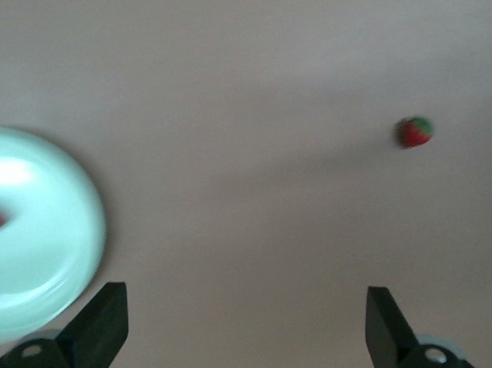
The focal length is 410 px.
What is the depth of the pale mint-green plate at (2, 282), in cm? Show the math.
Real span ≈ 19.6 cm
Edge pixels: (19, 132), (19, 337)
Span in pixels = 337 - 132 = 205 px
Depth = focal length * real span / span in pixels = 410 * 19.6 / 205 = 39.2 cm
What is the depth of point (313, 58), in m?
0.439
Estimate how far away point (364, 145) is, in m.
0.462
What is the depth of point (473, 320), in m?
0.517
